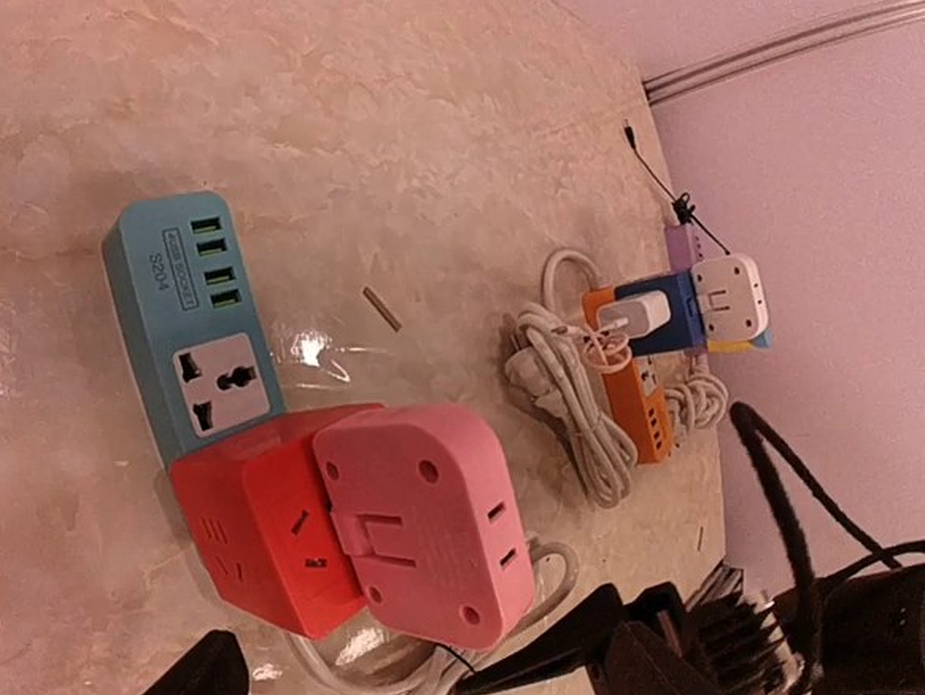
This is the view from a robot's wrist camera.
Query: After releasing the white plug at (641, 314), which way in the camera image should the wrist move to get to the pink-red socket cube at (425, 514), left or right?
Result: Left
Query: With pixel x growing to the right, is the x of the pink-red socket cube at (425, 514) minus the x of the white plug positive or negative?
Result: Negative
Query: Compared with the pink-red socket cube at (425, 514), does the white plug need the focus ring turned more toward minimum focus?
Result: No
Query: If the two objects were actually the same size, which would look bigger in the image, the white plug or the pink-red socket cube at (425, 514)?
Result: The pink-red socket cube
